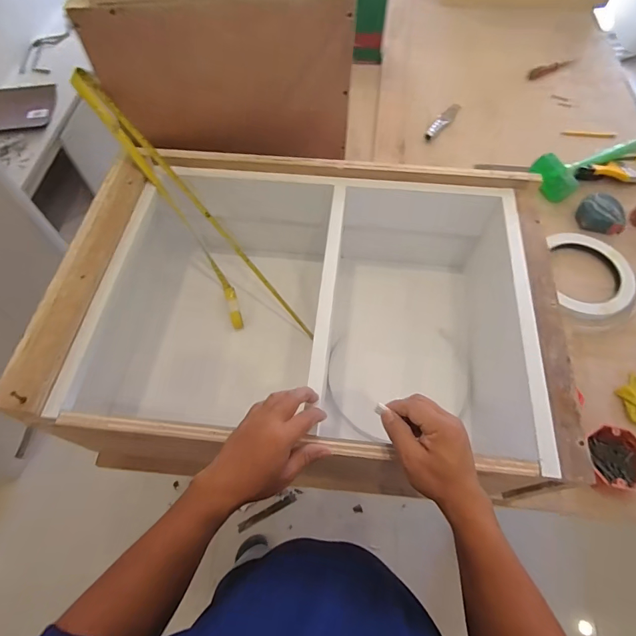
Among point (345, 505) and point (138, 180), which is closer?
point (138, 180)

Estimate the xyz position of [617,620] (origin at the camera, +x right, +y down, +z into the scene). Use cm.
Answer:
(94.9, 96.2, 120.8)

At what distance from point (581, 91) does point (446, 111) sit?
1.315ft

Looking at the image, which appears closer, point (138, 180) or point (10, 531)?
point (138, 180)

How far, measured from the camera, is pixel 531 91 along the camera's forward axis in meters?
1.194

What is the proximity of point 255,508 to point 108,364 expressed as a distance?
85.1 cm

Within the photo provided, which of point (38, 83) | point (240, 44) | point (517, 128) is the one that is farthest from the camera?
point (38, 83)

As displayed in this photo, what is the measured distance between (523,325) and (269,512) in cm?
110.9

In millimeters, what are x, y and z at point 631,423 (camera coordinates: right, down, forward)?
(553, 188, 692)

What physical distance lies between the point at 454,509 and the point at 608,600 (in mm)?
1379

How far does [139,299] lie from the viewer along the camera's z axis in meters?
0.766

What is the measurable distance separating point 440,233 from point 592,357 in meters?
0.380

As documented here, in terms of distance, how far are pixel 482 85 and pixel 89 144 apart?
157.4 centimetres

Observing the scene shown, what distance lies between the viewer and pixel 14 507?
1461 mm

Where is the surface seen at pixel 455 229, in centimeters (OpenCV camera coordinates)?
(28.3, -18.0, 82.2)

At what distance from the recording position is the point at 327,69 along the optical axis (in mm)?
631

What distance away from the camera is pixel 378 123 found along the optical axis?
1.092 m

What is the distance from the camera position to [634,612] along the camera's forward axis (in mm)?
1167

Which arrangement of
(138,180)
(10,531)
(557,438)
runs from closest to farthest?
1. (557,438)
2. (138,180)
3. (10,531)

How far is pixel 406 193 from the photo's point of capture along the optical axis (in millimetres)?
835

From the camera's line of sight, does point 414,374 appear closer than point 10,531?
Yes

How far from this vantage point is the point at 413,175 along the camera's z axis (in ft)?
2.256

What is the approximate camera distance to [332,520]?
52.12 inches
